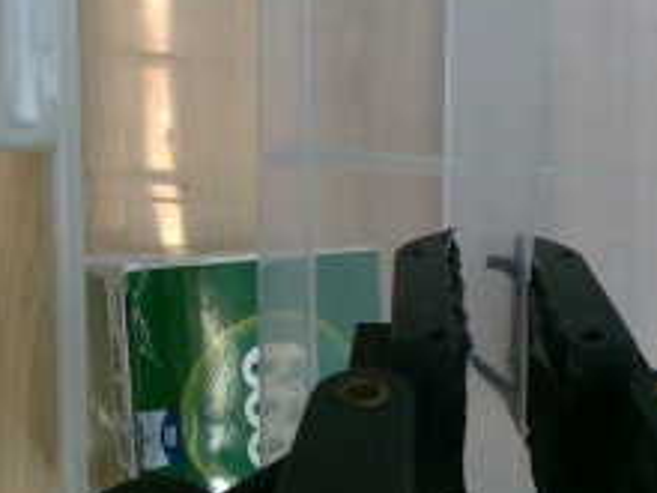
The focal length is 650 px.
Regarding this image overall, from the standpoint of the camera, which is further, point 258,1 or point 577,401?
point 258,1

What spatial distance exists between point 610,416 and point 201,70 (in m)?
0.221

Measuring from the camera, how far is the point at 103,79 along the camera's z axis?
24.3cm

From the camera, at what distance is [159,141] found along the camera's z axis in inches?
9.89

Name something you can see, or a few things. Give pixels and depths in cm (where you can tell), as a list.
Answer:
- thin clear divider (491, 189)
- green packet (243, 363): 18.4 cm

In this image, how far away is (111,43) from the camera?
0.244 metres

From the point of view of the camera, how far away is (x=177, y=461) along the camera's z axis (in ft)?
0.581

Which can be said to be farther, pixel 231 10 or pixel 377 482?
pixel 231 10

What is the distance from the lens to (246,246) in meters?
0.266

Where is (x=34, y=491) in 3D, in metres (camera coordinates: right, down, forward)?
(-0.098, 0.083, 0.235)

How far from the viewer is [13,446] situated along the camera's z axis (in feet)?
0.761

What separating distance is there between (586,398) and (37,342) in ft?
0.680

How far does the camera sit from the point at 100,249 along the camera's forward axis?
0.242 m

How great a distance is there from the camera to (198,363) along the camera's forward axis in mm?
178

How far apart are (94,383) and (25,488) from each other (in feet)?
0.234

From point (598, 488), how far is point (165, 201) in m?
0.206

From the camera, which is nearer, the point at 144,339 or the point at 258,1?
the point at 144,339

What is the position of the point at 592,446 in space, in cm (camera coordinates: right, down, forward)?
(3.1, 2.4, 7.3)
